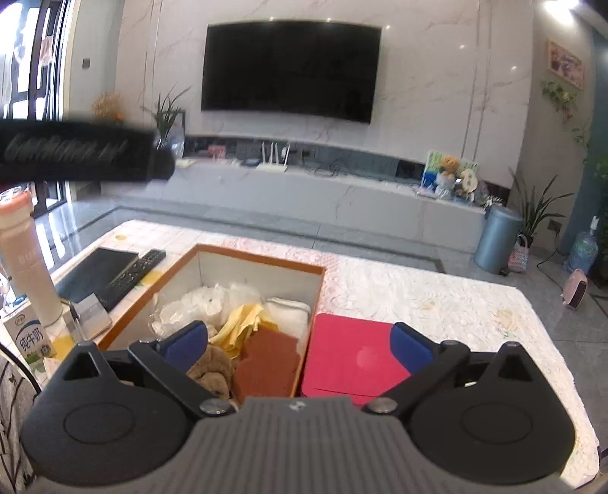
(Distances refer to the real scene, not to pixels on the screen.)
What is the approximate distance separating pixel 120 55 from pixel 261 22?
54.58 inches

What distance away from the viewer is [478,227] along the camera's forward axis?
62.79 inches

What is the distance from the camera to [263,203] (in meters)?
1.820

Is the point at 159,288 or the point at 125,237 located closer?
the point at 159,288

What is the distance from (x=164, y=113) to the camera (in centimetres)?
178.6

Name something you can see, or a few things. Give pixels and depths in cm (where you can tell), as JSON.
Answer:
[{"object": "rust-brown cloth", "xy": [268, 361], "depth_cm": 29.4}, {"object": "orange-rimmed storage box", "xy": [260, 271], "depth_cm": 41.9}, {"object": "pink-capped bottle", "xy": [27, 258]}, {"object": "milk carton", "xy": [29, 338]}, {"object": "black tablet", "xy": [95, 272], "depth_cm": 44.4}, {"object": "yellow cloth", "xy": [243, 327], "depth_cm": 31.4}]

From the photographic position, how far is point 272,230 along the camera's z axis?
165.6cm

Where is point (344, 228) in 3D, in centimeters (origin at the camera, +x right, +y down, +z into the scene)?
(28.0, -17.2, 177.7)

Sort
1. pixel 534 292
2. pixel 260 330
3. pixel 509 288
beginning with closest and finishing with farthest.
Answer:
pixel 260 330 → pixel 509 288 → pixel 534 292

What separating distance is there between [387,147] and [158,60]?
1.910 m

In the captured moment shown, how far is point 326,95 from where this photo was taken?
1566 mm

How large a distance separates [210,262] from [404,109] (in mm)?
1715

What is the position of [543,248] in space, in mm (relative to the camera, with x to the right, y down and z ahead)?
(2074, -64, 1760)

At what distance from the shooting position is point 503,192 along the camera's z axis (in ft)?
5.479

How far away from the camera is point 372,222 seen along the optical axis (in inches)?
68.45

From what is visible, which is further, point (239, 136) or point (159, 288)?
point (239, 136)

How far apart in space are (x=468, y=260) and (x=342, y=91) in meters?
1.320

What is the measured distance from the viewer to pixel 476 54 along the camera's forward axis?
1.268 meters
